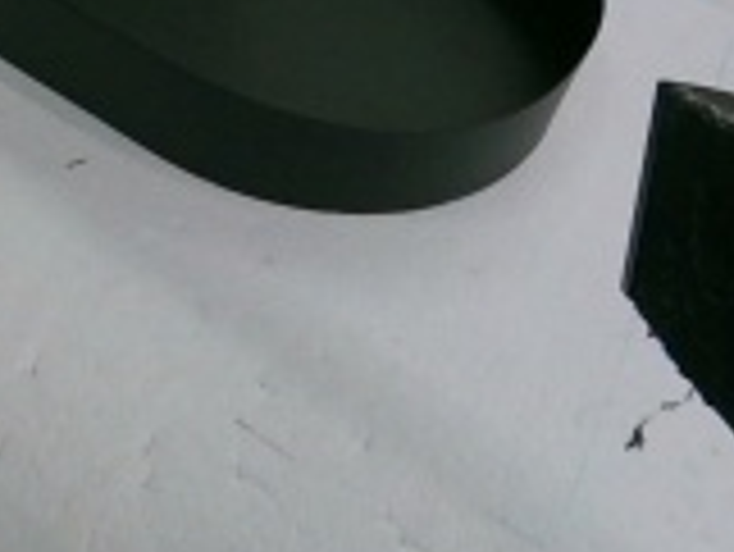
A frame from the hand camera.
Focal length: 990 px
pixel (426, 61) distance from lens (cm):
29.0
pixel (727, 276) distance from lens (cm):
10.3
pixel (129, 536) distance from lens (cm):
18.1
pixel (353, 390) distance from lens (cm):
21.5
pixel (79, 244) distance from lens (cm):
21.7
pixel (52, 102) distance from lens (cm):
23.9
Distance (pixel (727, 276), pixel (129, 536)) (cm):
12.1
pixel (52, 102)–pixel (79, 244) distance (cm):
4.5
